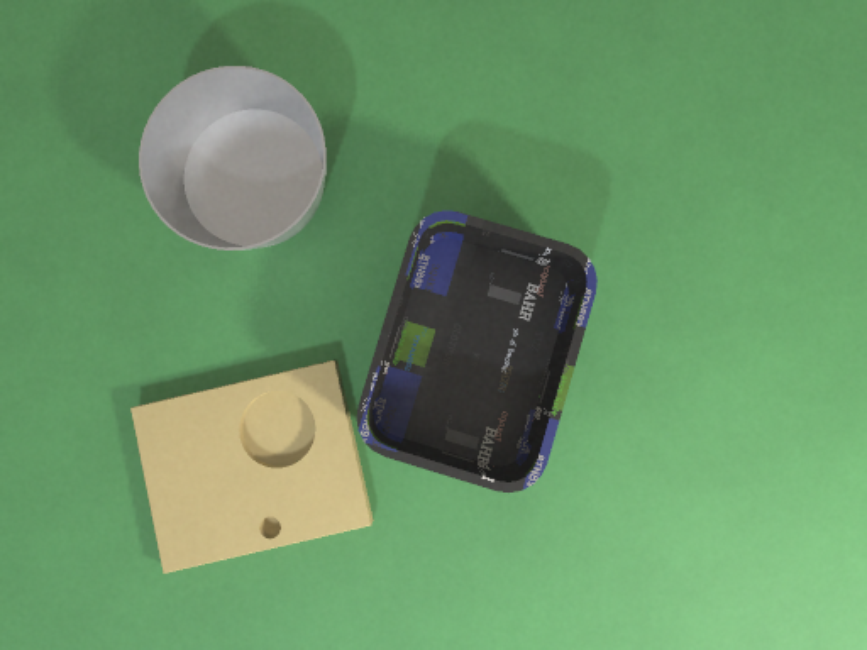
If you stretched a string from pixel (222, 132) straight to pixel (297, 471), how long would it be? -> 0.197 metres
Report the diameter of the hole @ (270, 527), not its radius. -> 0.012 metres
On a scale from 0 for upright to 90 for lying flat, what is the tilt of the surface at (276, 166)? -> 90°
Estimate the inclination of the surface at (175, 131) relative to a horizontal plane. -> 77°
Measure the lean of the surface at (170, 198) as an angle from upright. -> 13°
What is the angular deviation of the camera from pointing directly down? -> 4°
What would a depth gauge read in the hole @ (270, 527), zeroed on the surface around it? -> 0.006 metres
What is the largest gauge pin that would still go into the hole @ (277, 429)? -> 0.042 metres
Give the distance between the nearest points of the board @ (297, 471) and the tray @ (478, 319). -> 0.011 metres
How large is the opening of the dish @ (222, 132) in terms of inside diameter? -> 0.094 metres
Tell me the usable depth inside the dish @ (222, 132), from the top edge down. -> 0.033 metres
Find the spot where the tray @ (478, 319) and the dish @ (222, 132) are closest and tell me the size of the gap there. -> 0.053 metres
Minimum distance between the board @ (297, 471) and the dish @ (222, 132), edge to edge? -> 0.069 metres
